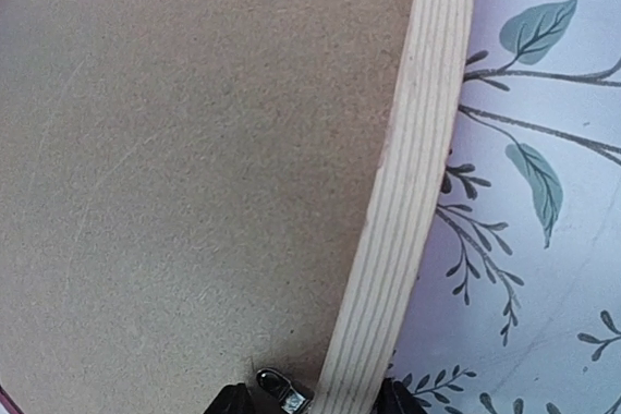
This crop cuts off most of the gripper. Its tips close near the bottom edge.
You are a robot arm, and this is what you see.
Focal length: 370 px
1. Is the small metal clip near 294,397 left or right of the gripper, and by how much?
Looks like 5 mm to the left.
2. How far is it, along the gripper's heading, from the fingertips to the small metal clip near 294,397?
It's 5 mm.
